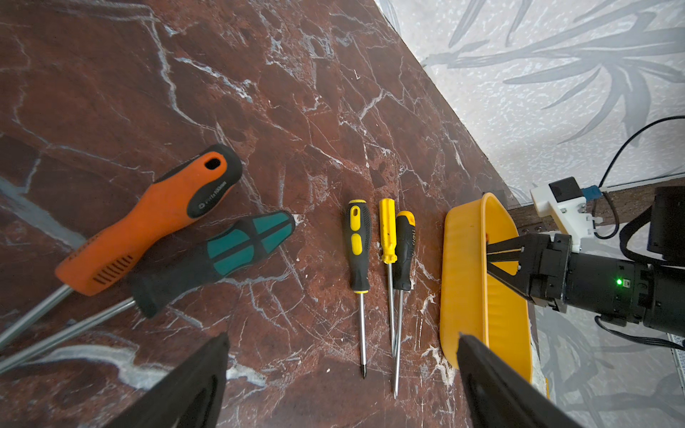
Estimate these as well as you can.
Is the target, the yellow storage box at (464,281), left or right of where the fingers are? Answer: Right.
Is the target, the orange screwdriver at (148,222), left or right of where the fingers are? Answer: Left.
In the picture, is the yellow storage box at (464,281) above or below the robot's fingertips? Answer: Above.
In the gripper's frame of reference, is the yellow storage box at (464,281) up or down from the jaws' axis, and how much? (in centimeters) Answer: Down: 12.9 centimeters.
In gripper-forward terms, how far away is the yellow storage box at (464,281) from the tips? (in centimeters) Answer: Approx. 18.0 centimeters.
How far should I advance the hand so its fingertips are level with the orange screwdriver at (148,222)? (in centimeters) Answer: Approx. 4.8 centimeters.
